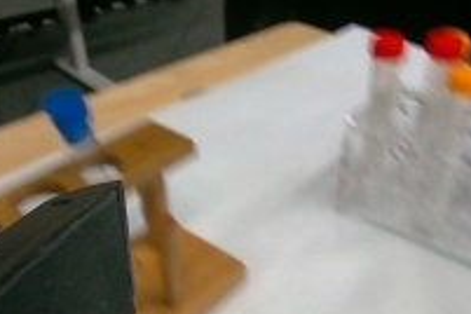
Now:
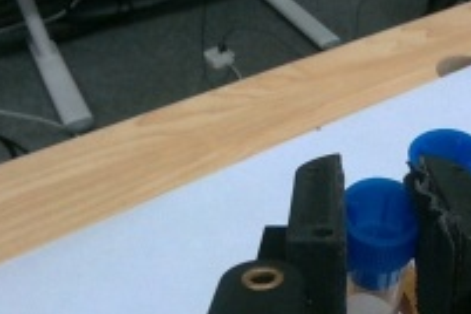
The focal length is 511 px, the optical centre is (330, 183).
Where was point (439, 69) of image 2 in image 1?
[180, 100]
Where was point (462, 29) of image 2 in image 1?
[204, 70]
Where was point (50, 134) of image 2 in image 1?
out of view
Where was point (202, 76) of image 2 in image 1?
hidden
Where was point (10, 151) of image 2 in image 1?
out of view
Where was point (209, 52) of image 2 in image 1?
hidden
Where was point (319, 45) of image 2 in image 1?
hidden
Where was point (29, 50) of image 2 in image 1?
out of view
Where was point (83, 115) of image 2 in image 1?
out of view
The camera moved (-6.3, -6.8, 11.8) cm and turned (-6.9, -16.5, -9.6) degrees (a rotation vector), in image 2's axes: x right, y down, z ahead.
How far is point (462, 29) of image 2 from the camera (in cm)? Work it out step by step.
Match in image 1: (204, 70)
Lens distortion: small
Without the rotation = (204, 70) rotated by (6.9, 16.5, 9.6) degrees = (377, -1)
Disparity in x = 377 - 462 = -85 px
Pixels from centre = 377 - 330 = 47 px
Depth = (focal length · move right - pixels from centre · move ahead) / disparity = (511 · (-6.3) - 47 · 11.8) / (-85) = (-3219.3 - 554.6) / (-85) = -3773.9 / (-85) = 44.4 cm
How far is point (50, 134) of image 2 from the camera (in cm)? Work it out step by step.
Match in image 1: out of view, so can't triangulate
Depth by eye ≈ 123.8 cm
